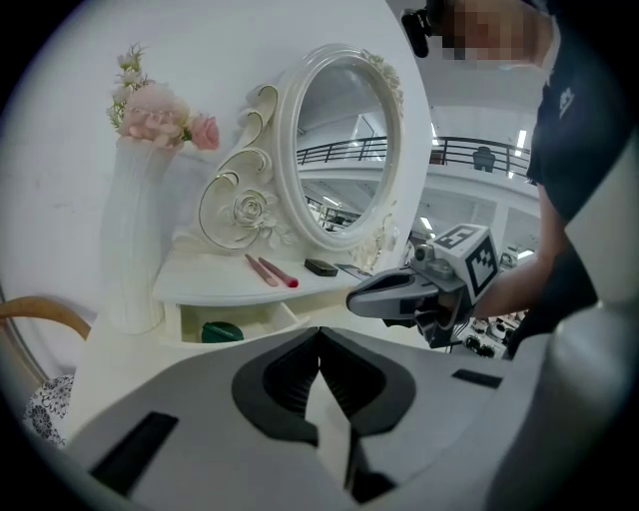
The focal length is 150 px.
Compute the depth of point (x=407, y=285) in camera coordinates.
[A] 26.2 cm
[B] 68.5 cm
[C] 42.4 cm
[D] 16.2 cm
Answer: D
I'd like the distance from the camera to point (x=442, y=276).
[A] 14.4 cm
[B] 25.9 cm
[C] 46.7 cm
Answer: A
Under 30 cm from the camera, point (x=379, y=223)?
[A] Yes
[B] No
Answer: B
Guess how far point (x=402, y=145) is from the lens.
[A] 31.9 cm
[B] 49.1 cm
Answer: B
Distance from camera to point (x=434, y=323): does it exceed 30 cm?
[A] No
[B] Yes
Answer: A
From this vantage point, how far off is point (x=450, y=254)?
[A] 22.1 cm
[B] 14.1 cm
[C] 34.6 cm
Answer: B
